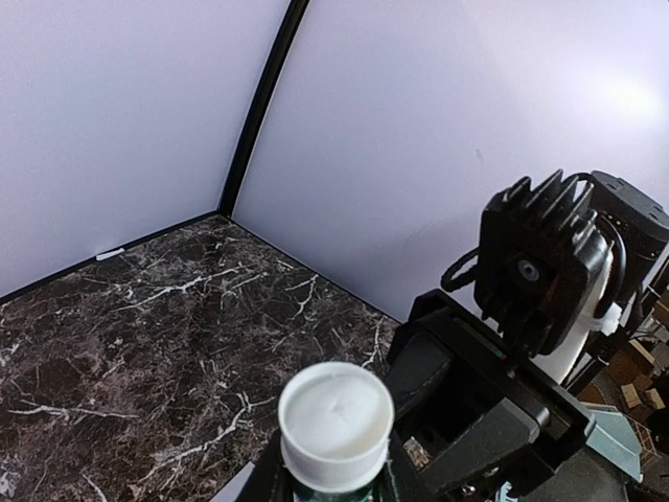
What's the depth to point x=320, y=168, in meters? Approx. 0.812 m.
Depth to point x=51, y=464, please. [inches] Approx. 10.3 in.
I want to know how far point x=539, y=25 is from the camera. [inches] Approx. 20.6 in.
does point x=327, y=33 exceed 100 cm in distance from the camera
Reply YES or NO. NO.
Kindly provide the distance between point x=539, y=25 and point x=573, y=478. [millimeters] Approx. 906 mm.
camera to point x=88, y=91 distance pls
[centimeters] Approx. 40.6 cm.
